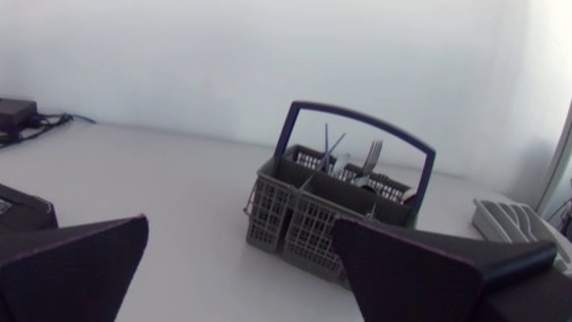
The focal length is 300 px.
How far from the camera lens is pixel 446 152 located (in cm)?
89.8

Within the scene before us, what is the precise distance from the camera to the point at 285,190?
0.37 meters

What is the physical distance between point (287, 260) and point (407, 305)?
361mm

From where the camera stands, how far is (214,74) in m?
0.69

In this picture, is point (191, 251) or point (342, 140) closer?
point (191, 251)

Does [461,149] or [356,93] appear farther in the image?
[461,149]

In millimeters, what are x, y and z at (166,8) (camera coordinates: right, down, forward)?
(-274, -365, 604)

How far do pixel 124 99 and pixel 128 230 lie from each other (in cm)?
72.4

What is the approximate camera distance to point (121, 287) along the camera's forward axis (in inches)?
3.16

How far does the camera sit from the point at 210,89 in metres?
0.71

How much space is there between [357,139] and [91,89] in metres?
0.75

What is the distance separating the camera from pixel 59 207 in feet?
1.22

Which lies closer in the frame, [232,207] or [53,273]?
[53,273]

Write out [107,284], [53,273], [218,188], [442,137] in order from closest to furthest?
[53,273], [107,284], [218,188], [442,137]

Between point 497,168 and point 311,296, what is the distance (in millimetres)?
1027

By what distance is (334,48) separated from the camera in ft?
2.33

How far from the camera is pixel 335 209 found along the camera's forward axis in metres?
0.36

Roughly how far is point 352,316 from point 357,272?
30.7 cm

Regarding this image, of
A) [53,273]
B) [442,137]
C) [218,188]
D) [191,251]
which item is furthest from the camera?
[442,137]

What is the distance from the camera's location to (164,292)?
312mm

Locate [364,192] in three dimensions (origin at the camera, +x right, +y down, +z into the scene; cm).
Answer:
(11.1, 4.3, 40.9)

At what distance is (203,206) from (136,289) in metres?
0.21

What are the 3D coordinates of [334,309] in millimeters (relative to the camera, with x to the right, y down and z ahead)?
(68, 192, 354)
